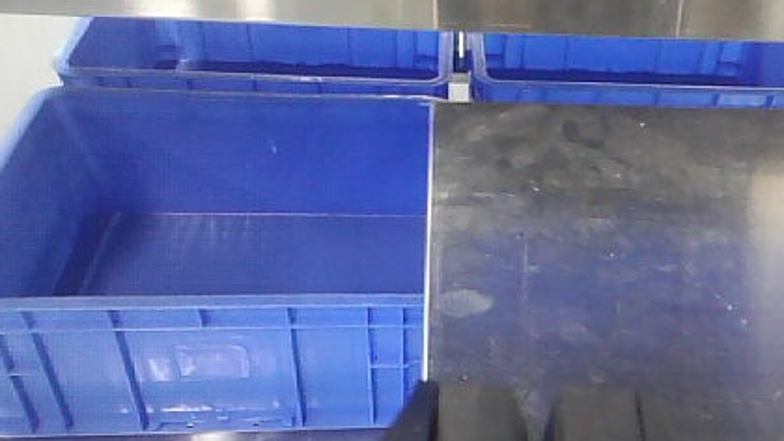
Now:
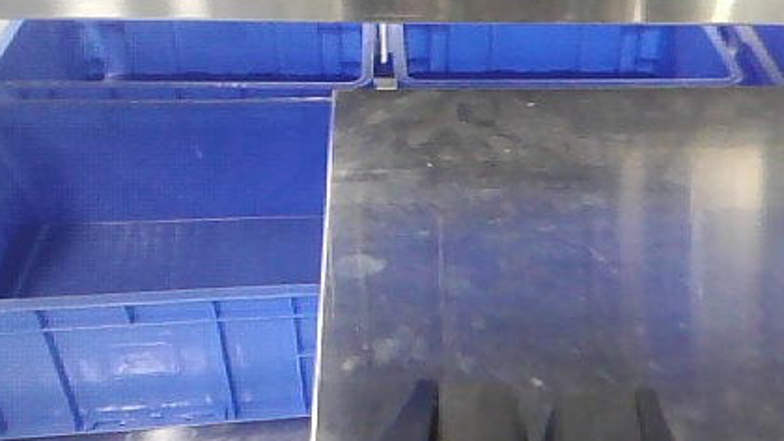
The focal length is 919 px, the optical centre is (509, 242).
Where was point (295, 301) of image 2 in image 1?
[371, 312]
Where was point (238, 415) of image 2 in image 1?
[304, 422]
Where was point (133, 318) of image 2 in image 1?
[206, 321]
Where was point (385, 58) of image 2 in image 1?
[462, 55]
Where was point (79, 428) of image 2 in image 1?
[145, 428]
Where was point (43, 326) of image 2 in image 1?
[115, 325]
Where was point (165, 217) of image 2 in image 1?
[234, 211]
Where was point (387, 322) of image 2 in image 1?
[496, 369]
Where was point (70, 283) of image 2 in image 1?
[139, 275]
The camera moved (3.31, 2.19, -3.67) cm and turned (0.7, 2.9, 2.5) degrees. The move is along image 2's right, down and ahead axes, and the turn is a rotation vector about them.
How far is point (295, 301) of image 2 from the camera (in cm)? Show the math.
In image 1: (371, 312)
Lens distortion: small
Without the rotation = (371, 312) rotated by (-0.7, -2.9, -2.5) degrees = (326, 331)
Disparity in x = 326 - 295 = 31 px
Pixels from centre = 326 - 509 = -183 px
Depth = (focal length * move right - pixels from centre * move ahead) / disparity = (919 * 3.31 - (-183) * (-3.67)) / 31 = (3041.89 - 671.61) / 31 = 2370.28 / 31 = 76.5 cm
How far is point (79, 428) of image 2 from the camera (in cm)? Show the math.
In image 1: (145, 428)
Lens distortion: small
Without the rotation = (145, 428) rotated by (-0.7, -2.9, -2.5) degrees = (98, 461)
Disparity in y = 461 - 428 = 33 px
Pixels from centre = 461 - 242 = 219 px
Depth = (focal length * move down - pixels from centre * move ahead) / disparity = (919 * 2.19 - 219 * (-3.67)) / 33 = (2012.61 - (-803.73)) / 33 = 2816.34 / 33 = 85.3 cm
